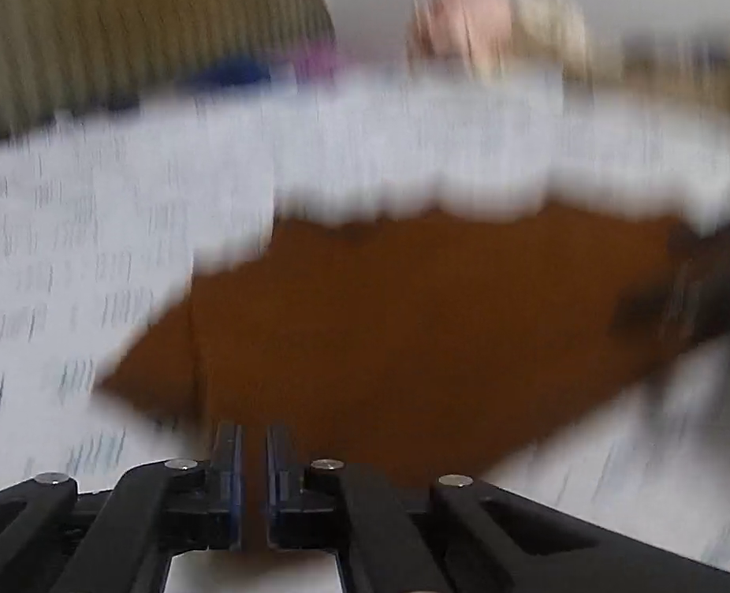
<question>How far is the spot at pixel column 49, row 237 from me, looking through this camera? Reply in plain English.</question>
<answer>The spot at pixel column 49, row 237 has a depth from the camera of 44.0 cm.</answer>
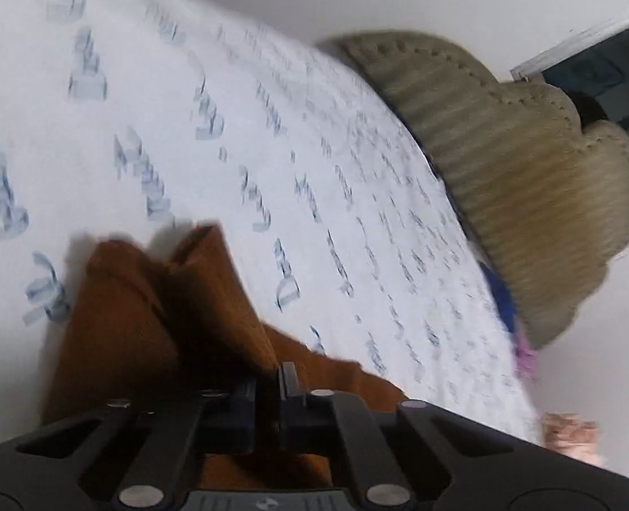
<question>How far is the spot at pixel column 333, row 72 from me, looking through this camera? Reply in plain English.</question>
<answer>The spot at pixel column 333, row 72 has a depth from the camera of 58.4 cm.</answer>
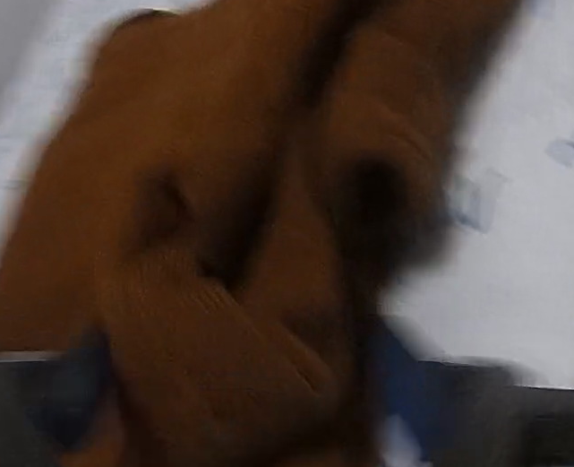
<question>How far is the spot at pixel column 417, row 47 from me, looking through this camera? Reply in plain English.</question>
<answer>The spot at pixel column 417, row 47 has a depth from the camera of 15.9 cm.</answer>
